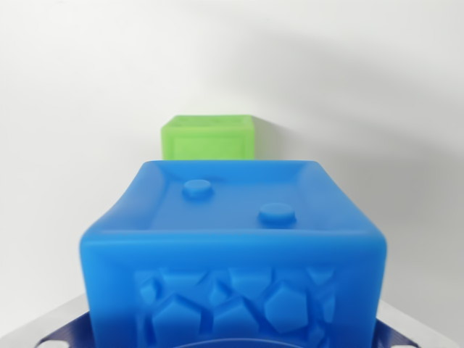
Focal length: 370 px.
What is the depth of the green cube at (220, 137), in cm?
21.3
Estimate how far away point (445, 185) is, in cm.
26.9
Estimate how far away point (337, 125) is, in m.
0.26
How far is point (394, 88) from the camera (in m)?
0.25
